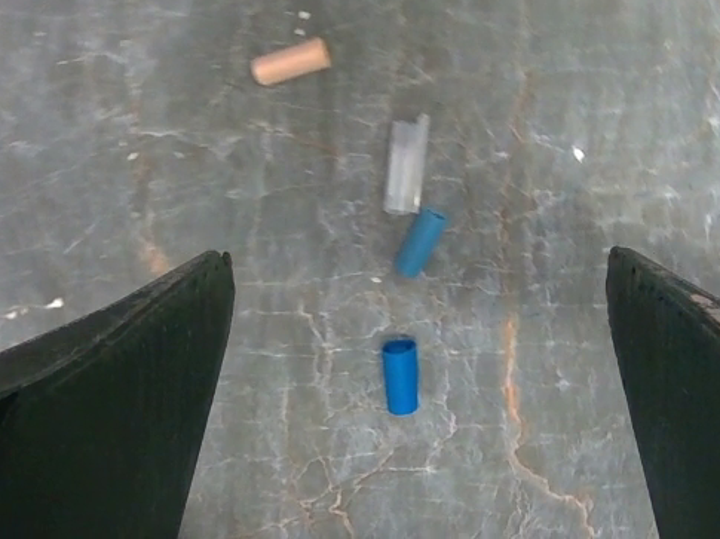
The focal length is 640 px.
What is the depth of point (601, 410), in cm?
30.1
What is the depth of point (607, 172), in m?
0.279
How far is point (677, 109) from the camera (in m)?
0.272
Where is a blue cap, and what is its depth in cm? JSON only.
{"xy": [400, 361], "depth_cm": 28.9}
